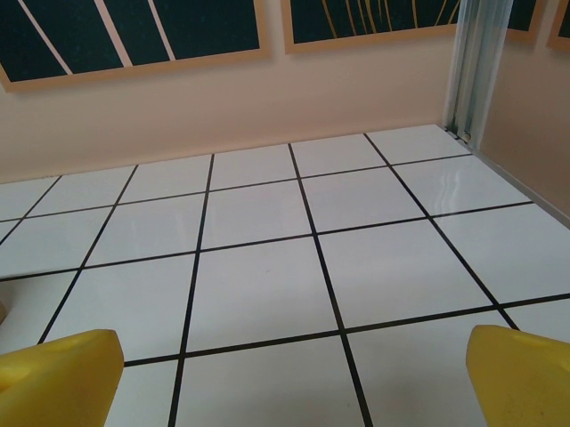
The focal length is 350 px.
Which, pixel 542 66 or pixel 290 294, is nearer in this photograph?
pixel 290 294

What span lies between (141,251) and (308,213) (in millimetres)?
152

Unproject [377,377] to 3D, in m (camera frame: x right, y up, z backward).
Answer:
(0.050, -0.088, -0.191)

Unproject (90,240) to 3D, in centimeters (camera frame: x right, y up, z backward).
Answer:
(-18.2, -2.2, -32.7)

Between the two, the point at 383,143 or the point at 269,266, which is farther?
the point at 383,143

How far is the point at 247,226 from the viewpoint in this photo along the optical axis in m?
0.32

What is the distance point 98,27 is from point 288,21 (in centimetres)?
22.1

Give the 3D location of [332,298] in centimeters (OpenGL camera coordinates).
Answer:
(3.3, -5.5, -24.0)

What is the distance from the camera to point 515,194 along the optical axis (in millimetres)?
316

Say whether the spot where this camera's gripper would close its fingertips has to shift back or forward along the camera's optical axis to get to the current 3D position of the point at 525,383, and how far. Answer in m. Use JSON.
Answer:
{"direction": "back", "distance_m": 0.022}

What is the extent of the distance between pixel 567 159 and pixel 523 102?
0.303 feet

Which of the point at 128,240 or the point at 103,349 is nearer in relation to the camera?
the point at 103,349

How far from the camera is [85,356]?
7.9cm

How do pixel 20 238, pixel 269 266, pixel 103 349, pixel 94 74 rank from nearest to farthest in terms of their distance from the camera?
pixel 103 349 → pixel 269 266 → pixel 20 238 → pixel 94 74

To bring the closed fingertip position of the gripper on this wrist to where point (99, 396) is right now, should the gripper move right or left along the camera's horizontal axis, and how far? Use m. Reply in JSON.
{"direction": "left", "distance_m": 0.047}

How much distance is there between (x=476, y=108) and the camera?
0.47 metres

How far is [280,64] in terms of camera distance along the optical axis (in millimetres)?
445

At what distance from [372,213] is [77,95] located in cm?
39.2

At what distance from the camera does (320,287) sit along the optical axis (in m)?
0.25

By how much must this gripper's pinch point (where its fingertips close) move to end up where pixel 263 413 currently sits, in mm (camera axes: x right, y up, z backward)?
(-13, -68, -88)

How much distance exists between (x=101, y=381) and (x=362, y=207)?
0.27 metres

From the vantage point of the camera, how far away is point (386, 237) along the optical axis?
0.29 metres

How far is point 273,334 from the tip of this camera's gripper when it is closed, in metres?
0.14

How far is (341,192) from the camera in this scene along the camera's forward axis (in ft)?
1.14

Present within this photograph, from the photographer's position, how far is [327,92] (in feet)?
1.54

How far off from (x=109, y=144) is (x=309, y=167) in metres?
0.28

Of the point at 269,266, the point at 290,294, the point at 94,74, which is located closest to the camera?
the point at 290,294
